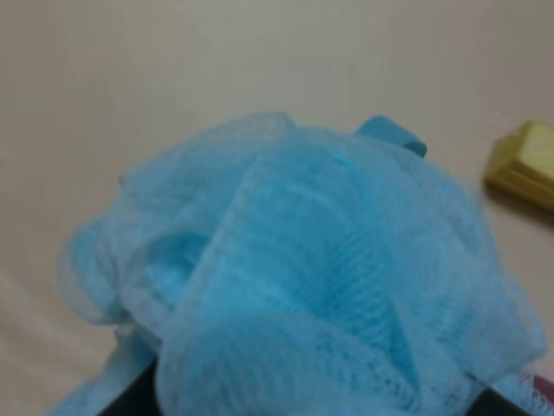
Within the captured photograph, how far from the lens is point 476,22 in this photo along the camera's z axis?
0.996 feet

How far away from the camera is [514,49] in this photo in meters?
0.30

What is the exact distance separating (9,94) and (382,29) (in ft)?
0.65

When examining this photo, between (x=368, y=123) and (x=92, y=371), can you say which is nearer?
(x=92, y=371)

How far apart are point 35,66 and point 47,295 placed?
0.374 feet

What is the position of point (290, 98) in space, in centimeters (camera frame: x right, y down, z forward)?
(0.6, -5.8, 28.0)

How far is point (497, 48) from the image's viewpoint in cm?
30.1

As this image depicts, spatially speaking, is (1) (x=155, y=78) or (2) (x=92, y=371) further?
(1) (x=155, y=78)

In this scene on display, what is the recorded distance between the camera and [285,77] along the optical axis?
0.28 metres

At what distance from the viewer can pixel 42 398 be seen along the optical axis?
0.23 metres

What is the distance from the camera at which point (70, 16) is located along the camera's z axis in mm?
274

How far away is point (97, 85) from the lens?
0.27m

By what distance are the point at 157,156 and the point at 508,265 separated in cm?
18.6

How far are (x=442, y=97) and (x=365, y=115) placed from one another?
45 millimetres

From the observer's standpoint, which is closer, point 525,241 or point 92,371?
point 92,371

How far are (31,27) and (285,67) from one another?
13.1cm

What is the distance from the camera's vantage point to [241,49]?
11.11 inches

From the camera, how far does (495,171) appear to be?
10.72 inches

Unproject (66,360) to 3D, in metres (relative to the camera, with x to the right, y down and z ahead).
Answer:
(-0.095, 0.068, 0.238)

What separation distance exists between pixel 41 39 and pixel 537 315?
0.935ft

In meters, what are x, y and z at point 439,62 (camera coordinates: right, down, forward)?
(0.089, -0.081, 0.295)
